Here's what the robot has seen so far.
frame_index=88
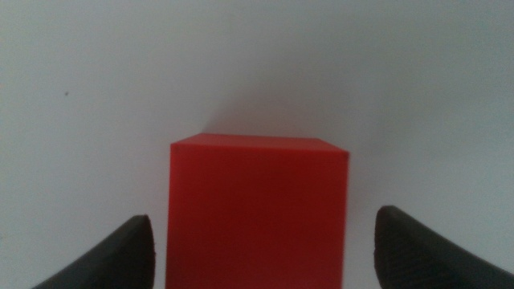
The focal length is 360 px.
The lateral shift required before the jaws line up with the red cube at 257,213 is 0.005 metres to the left.
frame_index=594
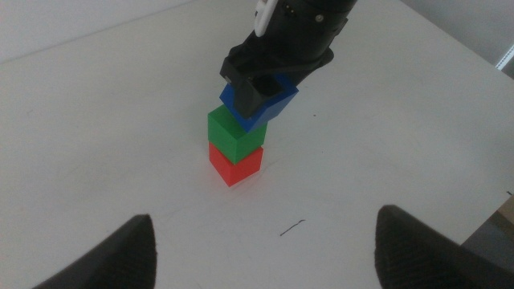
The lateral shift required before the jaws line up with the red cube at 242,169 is 0.023 metres to the left.
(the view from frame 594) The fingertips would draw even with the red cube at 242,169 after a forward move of 0.324 metres.
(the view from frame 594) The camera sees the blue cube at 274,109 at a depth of 0.367 metres.
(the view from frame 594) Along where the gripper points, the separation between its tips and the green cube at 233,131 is 0.283 metres.
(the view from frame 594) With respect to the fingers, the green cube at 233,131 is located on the left.
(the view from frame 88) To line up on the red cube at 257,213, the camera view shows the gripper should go up.
